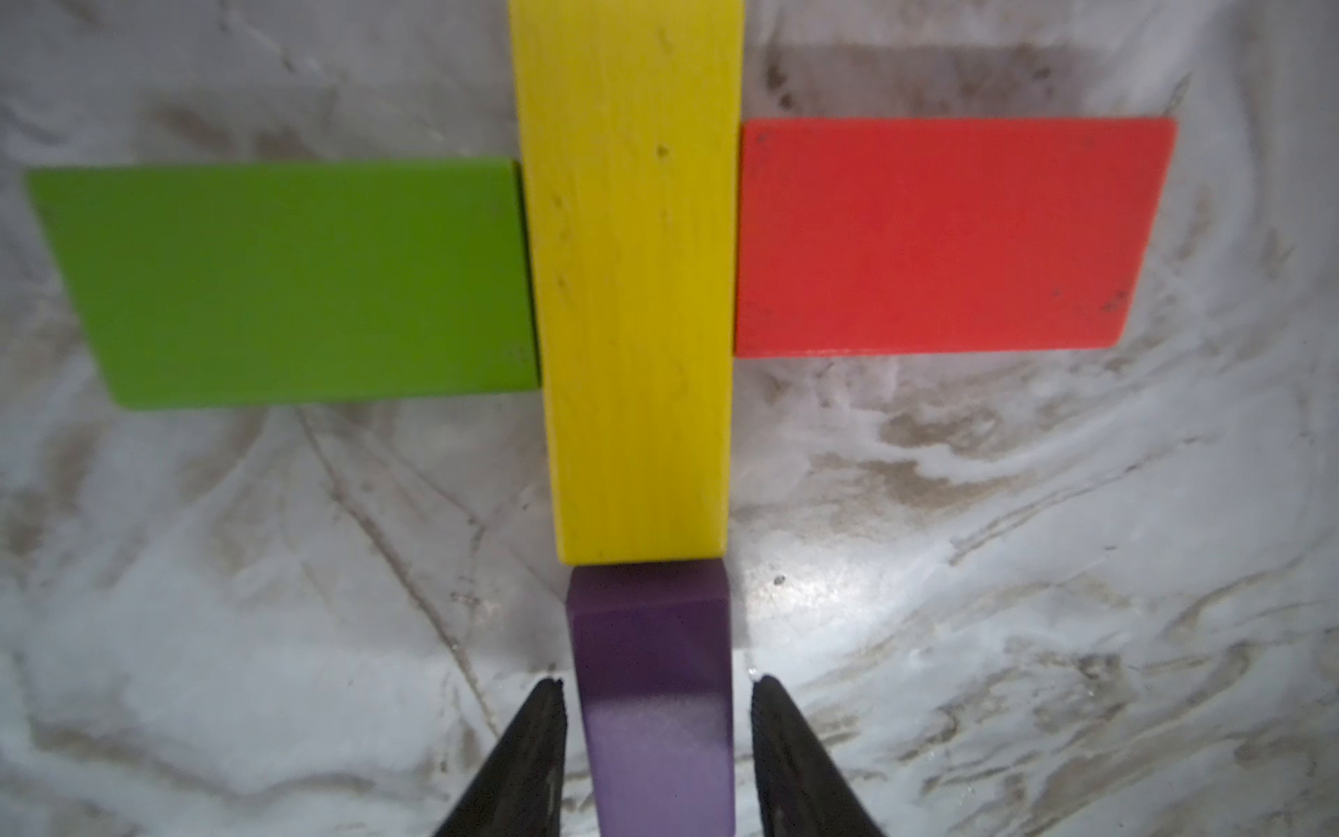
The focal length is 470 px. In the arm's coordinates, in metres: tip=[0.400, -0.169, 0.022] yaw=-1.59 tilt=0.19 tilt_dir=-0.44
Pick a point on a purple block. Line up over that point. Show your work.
Purple block: at (653, 652)
Going straight down, the gripper lands at: (661, 699)
Error right in the image ≈ -0.001 m
Error up in the image ≈ 0.017 m
Image right, in the arm's axes = (cos(yaw), sin(yaw)) = (cos(-1.59), sin(-1.59)) = (-0.019, -1.000)
Image up, in the arm's axes = (-sin(yaw), cos(yaw)) = (1.000, -0.019)
Move = error right × image right + error up × image up = -0.001 × (-0.019, -1.000) + 0.017 × (1.000, -0.019) = (0.017, 0.001) m
Target = tip + move = (0.400, -0.169) + (0.017, 0.001) = (0.417, -0.168) m
Distance to move = √(0.017² + 0.001²) = 0.017 m
Lined up to begin with (within 0.02 m)? 0.017 < 0.02, so yes
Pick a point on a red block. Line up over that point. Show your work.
Red block: at (941, 239)
Going straight down, the gripper lands at: (661, 699)
Error right in the image ≈ 0.039 m
Error up in the image ≈ 0.081 m
Image right, in the arm's axes = (cos(yaw), sin(yaw)) = (cos(-1.59), sin(-1.59)) = (-0.019, -1.000)
Image up, in the arm's axes = (-sin(yaw), cos(yaw)) = (1.000, -0.019)
Move = error right × image right + error up × image up = 0.039 × (-0.019, -1.000) + 0.081 × (1.000, -0.019) = (0.080, -0.041) m
Target = tip + move = (0.400, -0.169) + (0.080, -0.041) = (0.480, -0.210) m
Distance to move = √(0.080² + (-0.041)²) = 0.090 m
Lined up to begin with (within 0.02 m)? 0.090 ≥ 0.02, so no
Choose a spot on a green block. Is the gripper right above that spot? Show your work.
Green block: at (289, 282)
Going straight down, the gripper lands at: (661, 699)
Error right in the image ≈ -0.049 m
Error up in the image ≈ 0.076 m
Image right, in the arm's axes = (cos(yaw), sin(yaw)) = (cos(-1.59), sin(-1.59)) = (-0.019, -1.000)
Image up, in the arm's axes = (-sin(yaw), cos(yaw)) = (1.000, -0.019)
Move = error right × image right + error up × image up = -0.049 × (-0.019, -1.000) + 0.076 × (1.000, -0.019) = (0.077, 0.048) m
Target = tip + move = (0.400, -0.169) + (0.077, 0.048) = (0.477, -0.121) m
Distance to move = √(0.077² + 0.048²) = 0.091 m
Lined up (within 0.02 m)? 0.091 ≥ 0.02, so no
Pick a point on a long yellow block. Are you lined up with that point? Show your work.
Long yellow block: at (630, 289)
Going straight down, the gripper lands at: (661, 699)
Error right in the image ≈ -0.003 m
Error up in the image ≈ 0.075 m
Image right, in the arm's axes = (cos(yaw), sin(yaw)) = (cos(-1.59), sin(-1.59)) = (-0.019, -1.000)
Image up, in the arm's axes = (-sin(yaw), cos(yaw)) = (1.000, -0.019)
Move = error right × image right + error up × image up = -0.003 × (-0.019, -1.000) + 0.075 × (1.000, -0.019) = (0.075, 0.002) m
Target = tip + move = (0.400, -0.169) + (0.075, 0.002) = (0.475, -0.167) m
Distance to move = √(0.075² + 0.002²) = 0.075 m
Lined up (within 0.02 m)? 0.075 ≥ 0.02, so no
